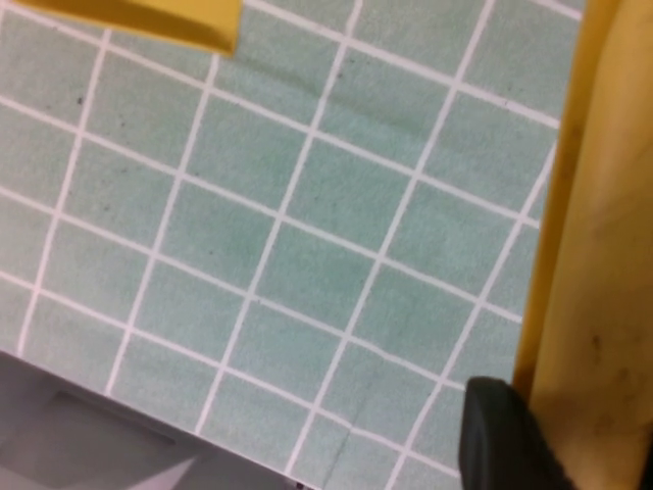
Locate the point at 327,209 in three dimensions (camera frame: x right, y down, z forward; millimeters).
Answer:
(1, -21, 271)

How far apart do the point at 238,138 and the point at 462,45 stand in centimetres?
10.1

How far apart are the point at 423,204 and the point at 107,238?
0.144 metres

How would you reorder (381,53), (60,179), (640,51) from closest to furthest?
(640,51) → (381,53) → (60,179)

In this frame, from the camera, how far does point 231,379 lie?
29.4 centimetres

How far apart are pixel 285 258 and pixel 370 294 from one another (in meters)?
0.042

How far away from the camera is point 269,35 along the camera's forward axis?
25.9 centimetres

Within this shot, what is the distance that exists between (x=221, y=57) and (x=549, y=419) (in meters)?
0.206

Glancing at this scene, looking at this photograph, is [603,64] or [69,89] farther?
[69,89]

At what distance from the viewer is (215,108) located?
0.877 ft

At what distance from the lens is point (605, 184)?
10.2cm

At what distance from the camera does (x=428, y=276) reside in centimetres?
27.1

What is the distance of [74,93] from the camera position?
10.73 inches

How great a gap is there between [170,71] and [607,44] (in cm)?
20.5

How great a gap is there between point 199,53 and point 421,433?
0.195 metres

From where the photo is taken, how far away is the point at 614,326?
0.348 feet

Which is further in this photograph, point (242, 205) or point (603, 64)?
point (242, 205)

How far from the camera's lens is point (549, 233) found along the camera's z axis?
0.386 ft

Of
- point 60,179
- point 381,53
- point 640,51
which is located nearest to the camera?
point 640,51

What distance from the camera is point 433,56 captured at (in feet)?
0.829

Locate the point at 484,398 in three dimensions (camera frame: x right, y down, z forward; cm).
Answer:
(2.7, 2.4, 10.5)

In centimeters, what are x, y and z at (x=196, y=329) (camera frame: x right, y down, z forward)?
(-6.0, 3.3, 29.0)
